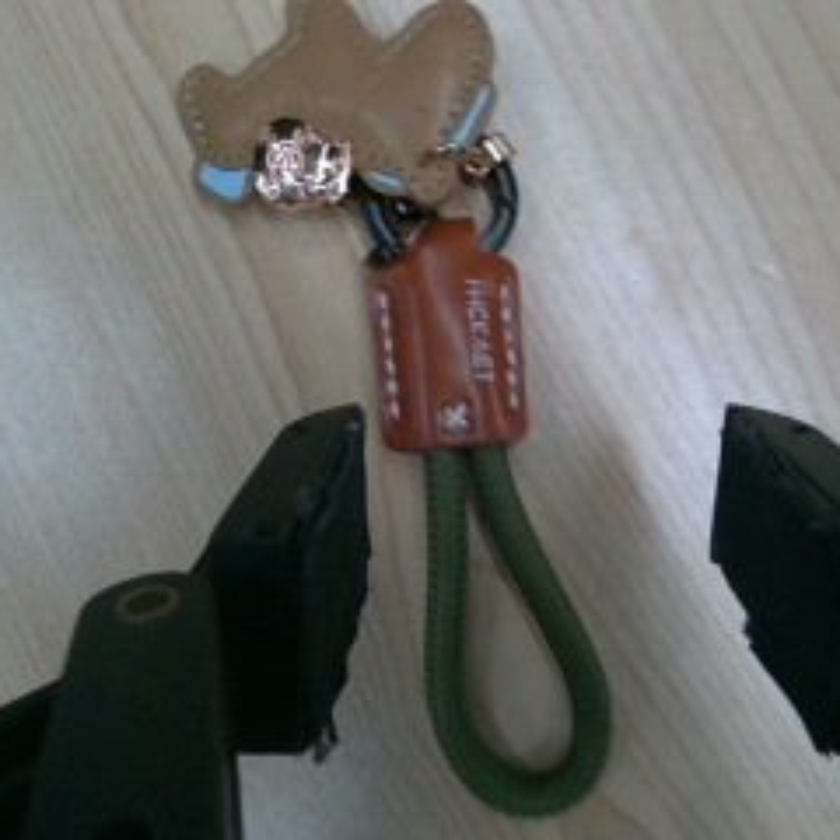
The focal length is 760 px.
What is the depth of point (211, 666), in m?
0.059
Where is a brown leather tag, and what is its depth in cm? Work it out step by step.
Location: (446, 288)
Endpoints: (439, 220), (457, 447)
Apparent span = √((457 − 439)² + (447 − 220)²) = 228 px
Real span ≈ 3.8 cm
Distance = focal length × real span ÷ apparent span = 760 × 3.8 ÷ 228 = 12.7 cm
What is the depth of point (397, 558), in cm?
13.8
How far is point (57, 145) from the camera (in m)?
0.140
